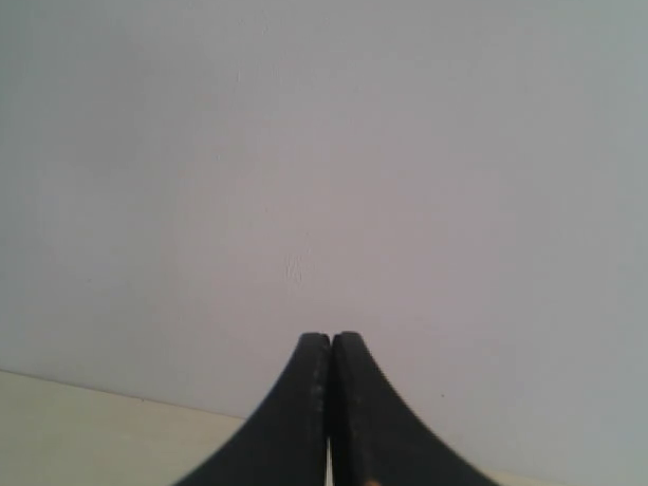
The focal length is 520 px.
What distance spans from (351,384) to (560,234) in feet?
1.36

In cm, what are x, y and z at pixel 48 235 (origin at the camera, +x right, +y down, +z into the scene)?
(-25.3, -0.8, 48.4)

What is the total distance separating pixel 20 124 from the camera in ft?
1.46

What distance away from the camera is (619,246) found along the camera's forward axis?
45.5cm

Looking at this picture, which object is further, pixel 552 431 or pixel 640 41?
pixel 552 431

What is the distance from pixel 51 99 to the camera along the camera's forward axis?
43.6cm

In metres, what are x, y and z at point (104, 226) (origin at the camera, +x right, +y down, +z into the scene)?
(-0.200, -0.015, 0.479)

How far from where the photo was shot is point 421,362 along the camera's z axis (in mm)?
515

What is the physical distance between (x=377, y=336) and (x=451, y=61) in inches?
10.17

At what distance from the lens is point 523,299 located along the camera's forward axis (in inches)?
18.95

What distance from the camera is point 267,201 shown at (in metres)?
0.46

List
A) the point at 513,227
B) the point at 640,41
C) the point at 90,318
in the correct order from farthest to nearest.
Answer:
1. the point at 90,318
2. the point at 513,227
3. the point at 640,41

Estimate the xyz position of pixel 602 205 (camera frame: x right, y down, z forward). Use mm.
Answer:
(235, -32, 441)

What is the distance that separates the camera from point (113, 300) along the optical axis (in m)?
0.51

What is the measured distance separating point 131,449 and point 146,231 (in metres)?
0.20

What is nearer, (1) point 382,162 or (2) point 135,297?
(1) point 382,162

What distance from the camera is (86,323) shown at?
520 millimetres

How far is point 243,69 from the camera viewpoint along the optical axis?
41.7cm

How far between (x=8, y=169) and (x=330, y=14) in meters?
0.31

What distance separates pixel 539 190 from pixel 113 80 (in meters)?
0.36

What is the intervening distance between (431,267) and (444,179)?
84mm

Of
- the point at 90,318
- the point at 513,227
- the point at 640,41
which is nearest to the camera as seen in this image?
the point at 640,41

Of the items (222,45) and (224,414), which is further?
(224,414)
